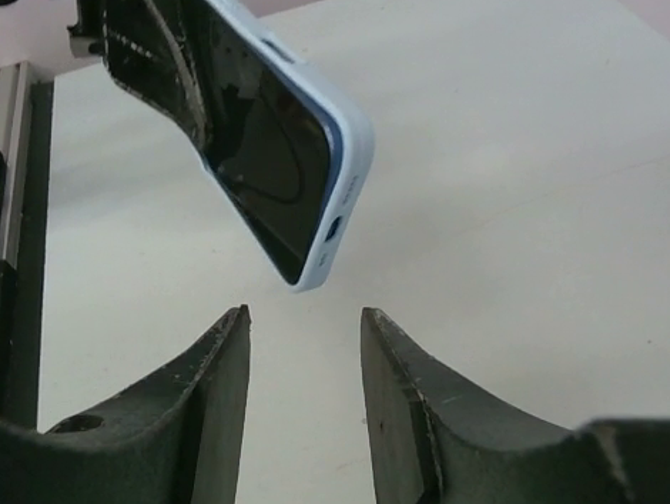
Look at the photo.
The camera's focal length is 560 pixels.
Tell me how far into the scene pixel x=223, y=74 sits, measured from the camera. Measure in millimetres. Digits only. 217
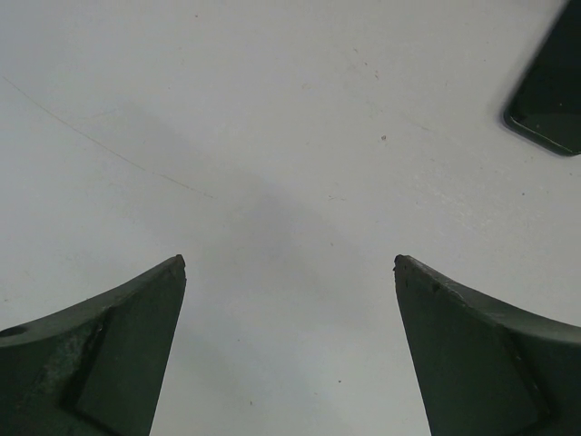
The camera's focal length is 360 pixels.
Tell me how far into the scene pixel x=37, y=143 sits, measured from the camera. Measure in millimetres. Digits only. 343
